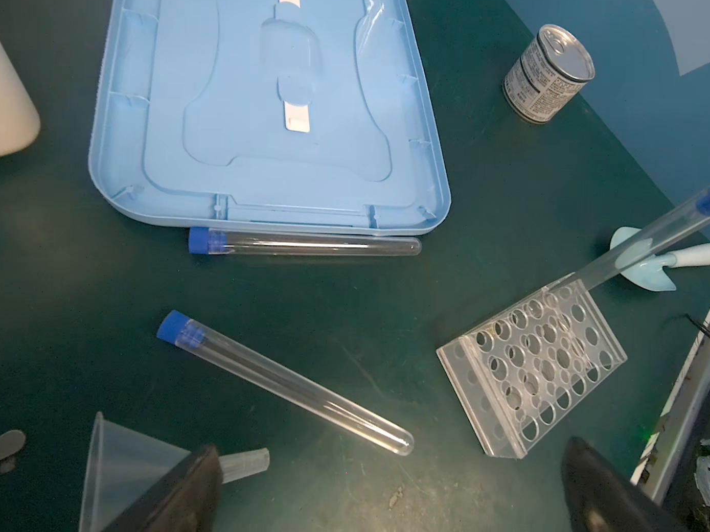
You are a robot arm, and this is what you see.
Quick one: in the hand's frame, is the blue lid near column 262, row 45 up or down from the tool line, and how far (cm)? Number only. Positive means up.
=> +10.9
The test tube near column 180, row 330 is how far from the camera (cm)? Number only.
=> 18.8
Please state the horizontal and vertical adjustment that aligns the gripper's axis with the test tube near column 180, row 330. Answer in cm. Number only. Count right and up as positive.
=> -11.2, -2.9
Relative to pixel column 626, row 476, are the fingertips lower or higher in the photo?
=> higher
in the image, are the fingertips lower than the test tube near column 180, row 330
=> yes
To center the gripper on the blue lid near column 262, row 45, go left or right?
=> left
